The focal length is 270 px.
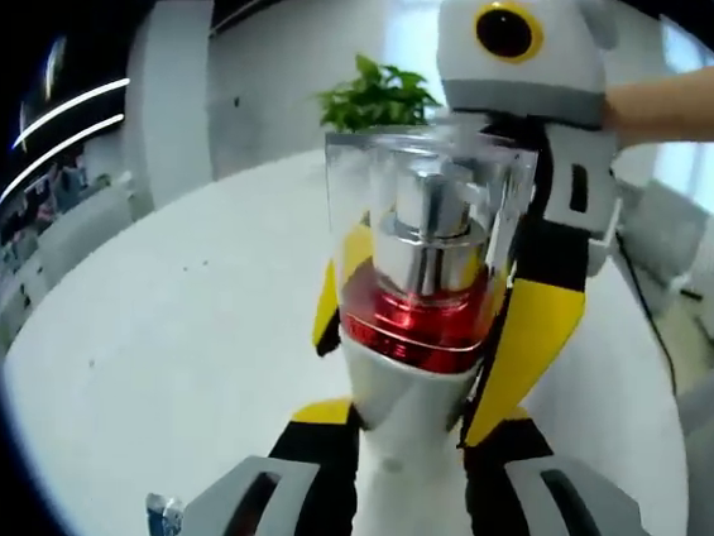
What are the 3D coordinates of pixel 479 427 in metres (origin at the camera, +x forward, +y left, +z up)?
(0.056, -0.031, -0.042)

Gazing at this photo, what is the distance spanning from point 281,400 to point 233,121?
3.142 m

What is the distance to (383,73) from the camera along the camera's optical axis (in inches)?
26.69

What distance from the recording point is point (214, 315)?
258 mm

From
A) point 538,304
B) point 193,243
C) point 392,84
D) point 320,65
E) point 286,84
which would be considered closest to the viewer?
point 538,304

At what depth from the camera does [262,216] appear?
1.618ft

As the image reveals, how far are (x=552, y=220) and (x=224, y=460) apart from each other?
0.723 feet

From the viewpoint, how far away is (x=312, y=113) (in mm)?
2118

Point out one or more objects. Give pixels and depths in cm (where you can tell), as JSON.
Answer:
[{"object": "table", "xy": [161, 352]}, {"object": "bottle", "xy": [420, 339], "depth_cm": 5.6}]

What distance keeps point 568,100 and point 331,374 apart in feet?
0.727

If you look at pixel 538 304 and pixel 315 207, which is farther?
pixel 315 207

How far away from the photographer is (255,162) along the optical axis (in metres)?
2.597

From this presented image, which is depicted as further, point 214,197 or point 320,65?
point 320,65

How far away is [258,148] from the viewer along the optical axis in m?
2.500

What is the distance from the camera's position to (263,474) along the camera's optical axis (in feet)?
0.177

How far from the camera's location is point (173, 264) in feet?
1.184

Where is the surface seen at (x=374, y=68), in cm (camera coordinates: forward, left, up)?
(66.0, -2.5, 61.2)

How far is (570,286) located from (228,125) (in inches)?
129.94
